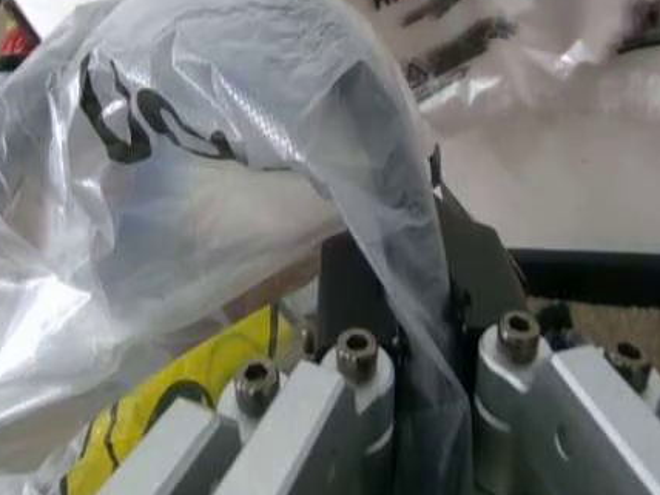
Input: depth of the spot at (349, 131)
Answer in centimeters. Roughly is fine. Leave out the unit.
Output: 11
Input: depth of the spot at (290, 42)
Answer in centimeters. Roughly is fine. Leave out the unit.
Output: 12
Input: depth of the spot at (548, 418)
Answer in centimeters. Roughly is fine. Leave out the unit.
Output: 8
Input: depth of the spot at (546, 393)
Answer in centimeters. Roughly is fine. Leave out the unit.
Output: 8
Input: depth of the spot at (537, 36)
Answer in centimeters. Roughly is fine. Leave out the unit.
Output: 34
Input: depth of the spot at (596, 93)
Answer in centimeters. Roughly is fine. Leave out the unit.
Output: 34
